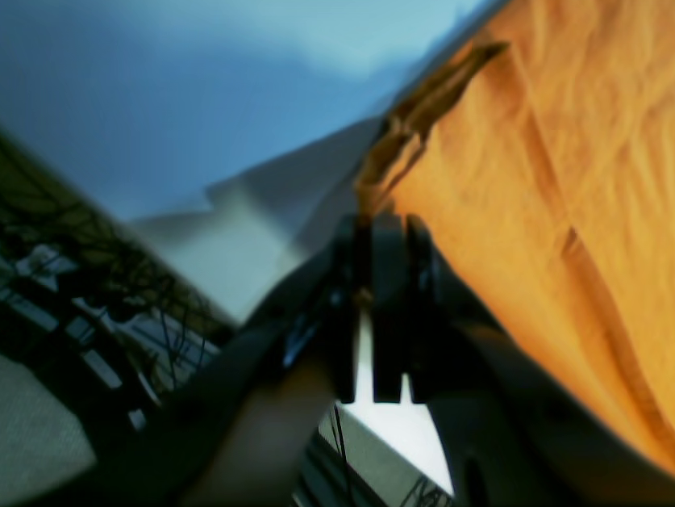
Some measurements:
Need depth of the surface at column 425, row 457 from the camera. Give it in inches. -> 6.7 inches
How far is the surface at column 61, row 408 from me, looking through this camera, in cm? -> 77.3 centimetres
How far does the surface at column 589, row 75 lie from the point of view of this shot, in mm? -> 187 millimetres
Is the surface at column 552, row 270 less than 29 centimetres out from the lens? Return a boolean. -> true
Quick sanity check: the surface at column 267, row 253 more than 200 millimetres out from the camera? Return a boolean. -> false
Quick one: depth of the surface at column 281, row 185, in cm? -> 13.8 centimetres
